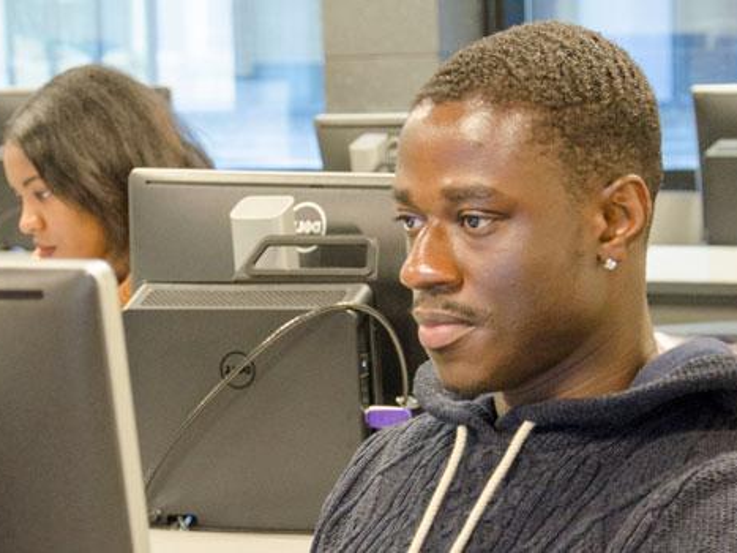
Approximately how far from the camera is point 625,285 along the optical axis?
159 cm

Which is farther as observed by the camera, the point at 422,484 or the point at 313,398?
the point at 313,398

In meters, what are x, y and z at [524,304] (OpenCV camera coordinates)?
(0.10, 0.02, 1.55)

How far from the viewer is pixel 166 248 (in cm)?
304

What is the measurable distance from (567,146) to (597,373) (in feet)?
0.53

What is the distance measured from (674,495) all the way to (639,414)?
9cm

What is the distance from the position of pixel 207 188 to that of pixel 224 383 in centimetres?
32

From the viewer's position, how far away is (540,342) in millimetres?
1571

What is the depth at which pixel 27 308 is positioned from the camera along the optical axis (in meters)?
1.74

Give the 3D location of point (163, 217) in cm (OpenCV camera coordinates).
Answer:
(-26, -7, 305)

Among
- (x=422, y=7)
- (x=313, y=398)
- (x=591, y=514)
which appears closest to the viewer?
(x=591, y=514)

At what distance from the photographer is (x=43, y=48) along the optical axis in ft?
29.8

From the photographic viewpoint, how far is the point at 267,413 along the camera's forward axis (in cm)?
284

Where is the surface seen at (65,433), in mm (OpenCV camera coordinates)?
(-218, 113, 1749)

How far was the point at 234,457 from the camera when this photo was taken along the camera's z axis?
2.88m

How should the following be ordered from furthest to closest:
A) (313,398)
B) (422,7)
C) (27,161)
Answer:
(422,7) → (27,161) → (313,398)

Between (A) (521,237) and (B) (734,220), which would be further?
(B) (734,220)

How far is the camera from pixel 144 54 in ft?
29.4

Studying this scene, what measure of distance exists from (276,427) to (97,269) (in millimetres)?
1121

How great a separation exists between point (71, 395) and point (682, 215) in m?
5.10

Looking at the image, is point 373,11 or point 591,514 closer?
point 591,514

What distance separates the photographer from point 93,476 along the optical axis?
1.76m

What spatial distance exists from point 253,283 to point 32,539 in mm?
1176
